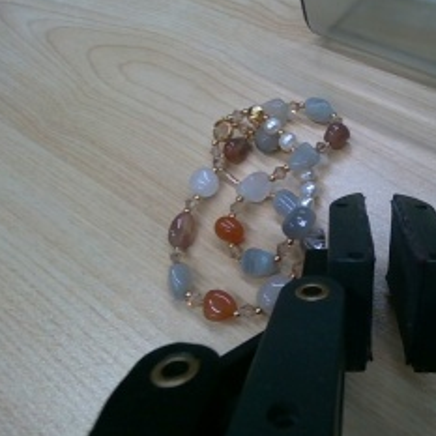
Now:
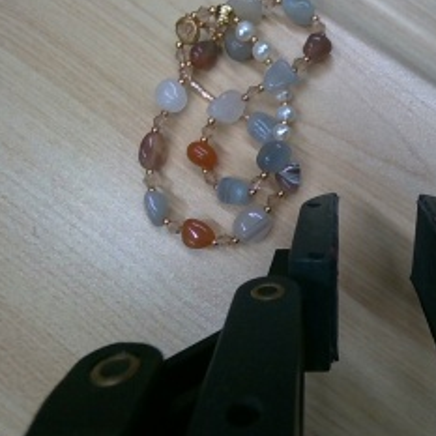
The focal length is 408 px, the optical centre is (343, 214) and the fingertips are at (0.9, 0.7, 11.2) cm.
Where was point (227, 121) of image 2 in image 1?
[254, 200]
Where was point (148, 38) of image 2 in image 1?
[188, 143]
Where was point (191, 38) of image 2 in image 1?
[226, 136]
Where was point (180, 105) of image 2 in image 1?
[211, 190]
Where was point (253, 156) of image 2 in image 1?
[278, 229]
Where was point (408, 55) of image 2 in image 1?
[420, 138]
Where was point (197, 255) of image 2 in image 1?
[217, 332]
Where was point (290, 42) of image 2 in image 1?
[313, 137]
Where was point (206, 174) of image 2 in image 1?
[232, 249]
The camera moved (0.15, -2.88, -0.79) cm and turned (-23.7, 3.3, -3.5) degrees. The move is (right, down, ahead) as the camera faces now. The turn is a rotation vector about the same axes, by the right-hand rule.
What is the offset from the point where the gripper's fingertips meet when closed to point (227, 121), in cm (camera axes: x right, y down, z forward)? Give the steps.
In image 1: (254, 200)
Lens distortion: small
Corrected for the turn = (254, 200) rotated by (23.7, -3.3, 3.5) degrees = (224, 9)
Disparity in y = 9 − 121 = -112 px
Pixels from centre = 9 − 214 = -205 px
Depth = (focal length × move down − pixels from centre × move ahead) ÷ disparity = (408 × (-2.88) − (-205) × (-0.79)) ÷ (-112) = (-1175.04 − 161.95) ÷ (-112) = -1336.99 ÷ (-112) = 11.9 cm
Right of the camera = (x − centre x) × depth ÷ focal length = (227 − 343) × 11.9 ÷ 408 = -3.4 cm
Down from the camera = (y − centre y) × depth ÷ focal length = (121 − 214) × 11.9 ÷ 408 = -2.7 cm
From the fingertips = (right, down, depth) − fingertips = (-3.4, -2.7, 11.9) − (0.9, 0.7, 11.2) = (-4.3, -3.4, 0.7) cm
Is that point where the fingertips would close? no
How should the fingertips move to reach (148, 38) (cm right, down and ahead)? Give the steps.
In image 1: (188, 143)
Lens distortion: small
Corrected for the turn = (188, 143) rotated by (23.7, -3.3, 3.5) degrees = (139, -75)
Disparity in y = -75 − 38 = -113 px
Pixels from centre = -75 − 214 = -289 px
Depth = (focal length × move down − pixels from centre × move ahead) ÷ disparity = (408 × (-2.88) − (-289) × (-0.79)) ÷ (-113) = (-1175.04 − 228.31) ÷ (-113) = -1403.35 ÷ (-113) = 12.4 cm
Right of the camera = (x − centre x) × depth ÷ focal length = (148 − 343) × 12.4 ÷ 408 = -5.9 cm
Down from the camera = (y − centre y) × depth ÷ focal length = (38 − 214) × 12.4 ÷ 408 = -5.3 cm
From the fingertips = (right, down, depth) − fingertips = (-5.9, -5.3, 12.4) − (0.9, 0.7, 11.2) = (-6.8, -6.0, 1.2) cm
Is that point where the fingertips would close? no
